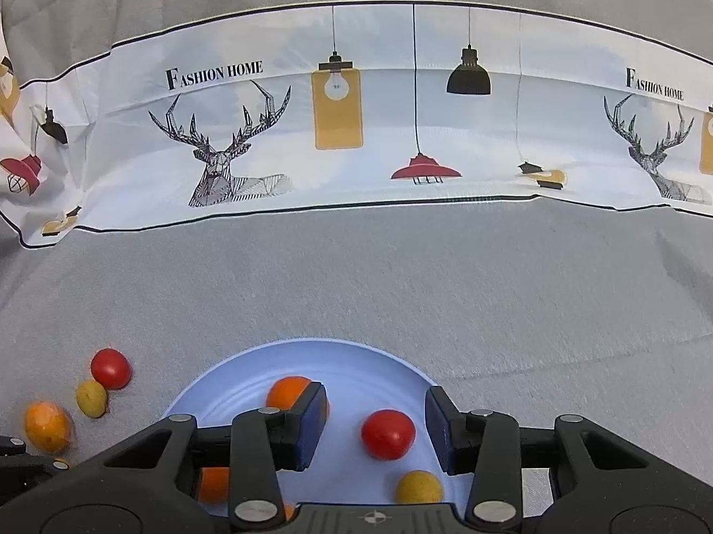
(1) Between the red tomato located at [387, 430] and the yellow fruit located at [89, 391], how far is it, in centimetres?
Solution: Around 21.8 centimetres.
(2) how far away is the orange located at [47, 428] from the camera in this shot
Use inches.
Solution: The depth is 8.2 inches.
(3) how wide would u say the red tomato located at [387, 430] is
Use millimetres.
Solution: 31 millimetres wide.
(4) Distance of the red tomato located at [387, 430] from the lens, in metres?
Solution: The depth is 0.228 metres.
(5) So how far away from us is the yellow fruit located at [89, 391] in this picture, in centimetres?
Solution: The yellow fruit located at [89, 391] sits about 23.9 centimetres away.
